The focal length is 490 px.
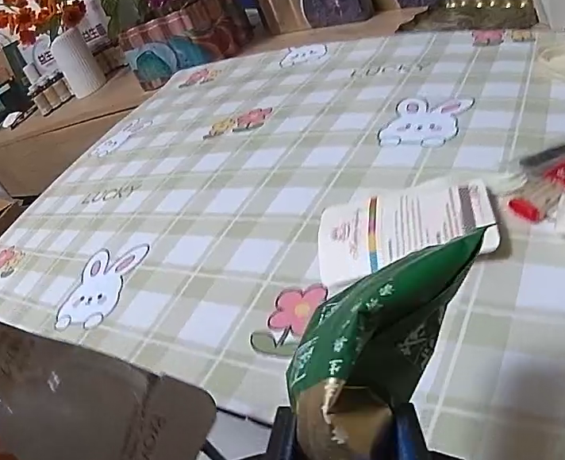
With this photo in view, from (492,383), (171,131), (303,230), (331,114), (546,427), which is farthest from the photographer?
(171,131)

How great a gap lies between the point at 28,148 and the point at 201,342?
1353 mm

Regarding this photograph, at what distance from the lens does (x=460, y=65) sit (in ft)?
1.614

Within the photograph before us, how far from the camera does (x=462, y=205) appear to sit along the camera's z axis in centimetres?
28.6

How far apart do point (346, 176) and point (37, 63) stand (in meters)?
1.589

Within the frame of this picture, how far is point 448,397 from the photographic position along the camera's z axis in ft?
0.680

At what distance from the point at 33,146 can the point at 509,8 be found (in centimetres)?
130.1

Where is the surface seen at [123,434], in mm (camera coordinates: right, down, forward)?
(-74, 89, 198)

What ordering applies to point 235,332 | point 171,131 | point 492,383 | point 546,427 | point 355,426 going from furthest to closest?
point 171,131, point 235,332, point 492,383, point 546,427, point 355,426

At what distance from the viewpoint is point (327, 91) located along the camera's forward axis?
536 mm

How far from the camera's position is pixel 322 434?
0.105 meters

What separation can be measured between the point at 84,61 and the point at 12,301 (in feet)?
3.273

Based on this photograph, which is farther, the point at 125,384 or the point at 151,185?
the point at 151,185

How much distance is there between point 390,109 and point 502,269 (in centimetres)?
24.2

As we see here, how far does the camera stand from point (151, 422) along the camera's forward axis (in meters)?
0.208

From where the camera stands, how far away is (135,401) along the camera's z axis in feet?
0.669

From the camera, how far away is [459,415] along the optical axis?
19.8cm

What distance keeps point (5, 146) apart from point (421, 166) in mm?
1521

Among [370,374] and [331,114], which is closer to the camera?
[370,374]

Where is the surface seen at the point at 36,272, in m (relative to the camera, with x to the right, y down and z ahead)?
(-0.258, 0.036, 0.466)

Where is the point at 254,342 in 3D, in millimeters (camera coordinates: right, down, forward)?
(-17, 65, 280)

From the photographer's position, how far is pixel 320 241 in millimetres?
312

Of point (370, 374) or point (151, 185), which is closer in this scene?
point (370, 374)
